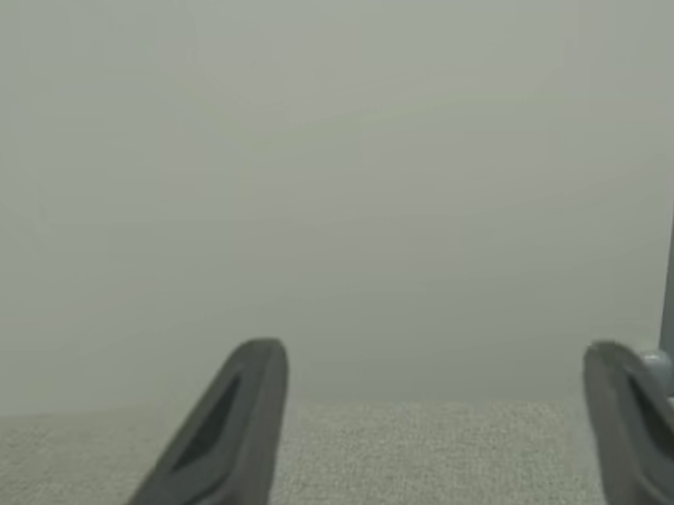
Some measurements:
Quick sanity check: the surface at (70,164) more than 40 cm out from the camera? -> yes
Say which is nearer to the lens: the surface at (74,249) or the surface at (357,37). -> surface at (357,37)
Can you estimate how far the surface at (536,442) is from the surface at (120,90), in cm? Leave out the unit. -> 43
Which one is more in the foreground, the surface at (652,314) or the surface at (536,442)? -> surface at (536,442)
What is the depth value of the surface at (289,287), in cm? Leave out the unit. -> 67
